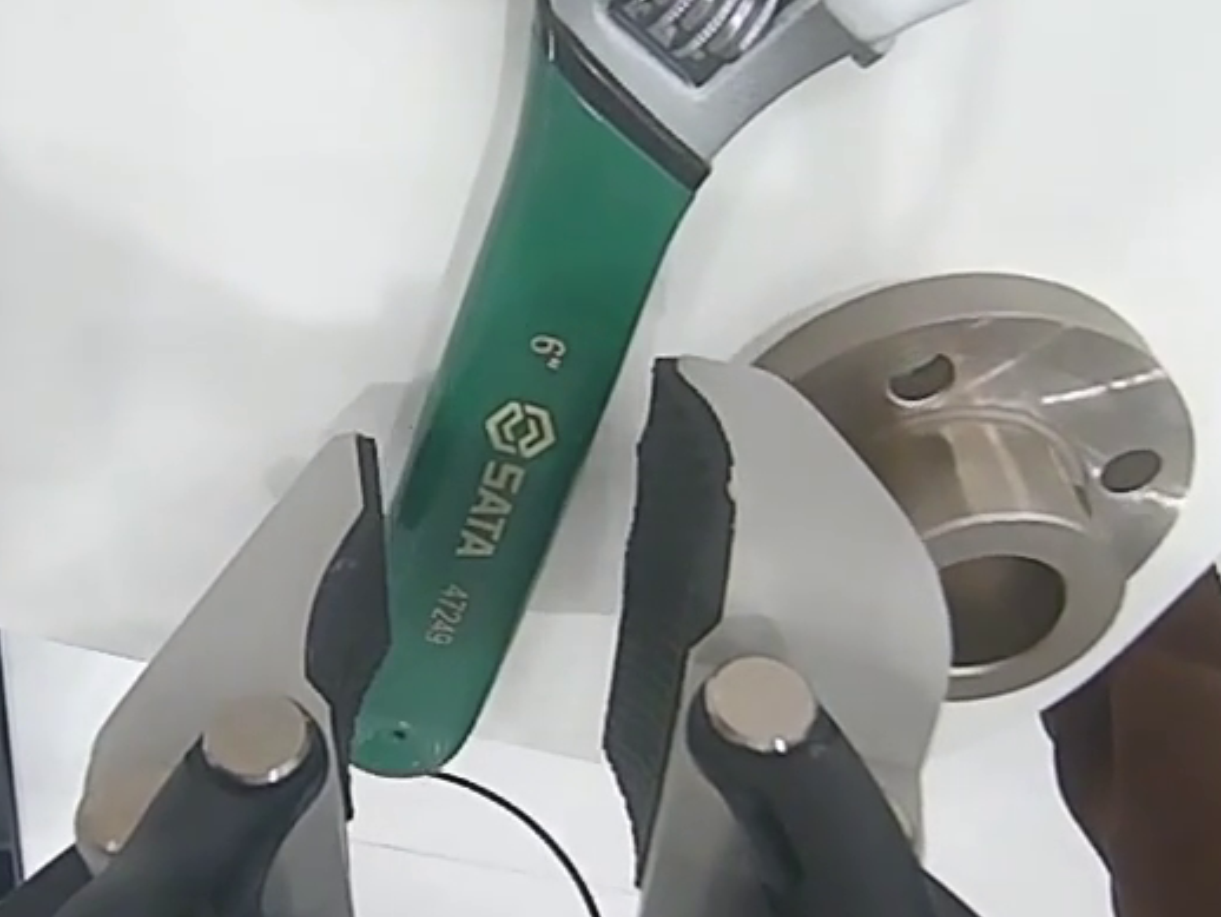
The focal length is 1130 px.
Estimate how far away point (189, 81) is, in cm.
10.8
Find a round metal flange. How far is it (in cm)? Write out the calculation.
Location: (1019, 423)
Opposite edges: (910, 283), (1111, 622)
Apparent size = √((1111 − 910)² + (622 − 283)²) = 394 px
True size ≈ 4.4 cm
Depth = focal length × true size ÷ apparent size = 1130 × 4.4 ÷ 394 = 12.6 cm
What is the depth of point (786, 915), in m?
0.074
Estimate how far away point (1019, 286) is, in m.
0.119
